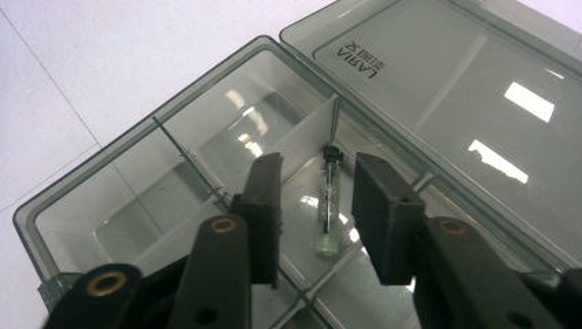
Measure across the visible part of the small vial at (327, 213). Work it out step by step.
Physical size: about 5.3 cm
Edge pixels: (326, 255), (331, 147)
Size in pixels = sqrt((331 - 326)^2 + (255 - 147)^2) = 108 px
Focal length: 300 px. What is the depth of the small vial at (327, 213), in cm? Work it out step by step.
Distance from the camera = focal length * physical size / size in pixels = 300 * 5.3 / 108 = 14.7 cm
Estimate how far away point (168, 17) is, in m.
0.206
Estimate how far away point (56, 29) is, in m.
0.208
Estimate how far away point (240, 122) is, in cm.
16.9
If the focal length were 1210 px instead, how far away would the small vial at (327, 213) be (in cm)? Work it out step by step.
Distance from the camera = focal length * physical size / size in pixels = 1210 * 5.3 / 108 = 59.4 cm
